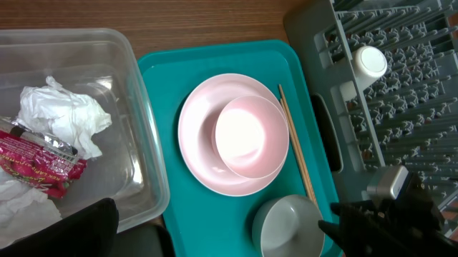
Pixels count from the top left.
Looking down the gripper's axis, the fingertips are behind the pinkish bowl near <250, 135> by 262 mm.
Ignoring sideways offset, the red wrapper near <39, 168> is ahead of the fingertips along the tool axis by 116 mm.
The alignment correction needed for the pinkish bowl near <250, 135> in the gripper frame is 34 mm to the right and 104 mm down.
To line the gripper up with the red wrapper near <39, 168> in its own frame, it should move 187 mm to the left and 63 mm down.
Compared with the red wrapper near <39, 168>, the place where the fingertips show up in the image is lower.
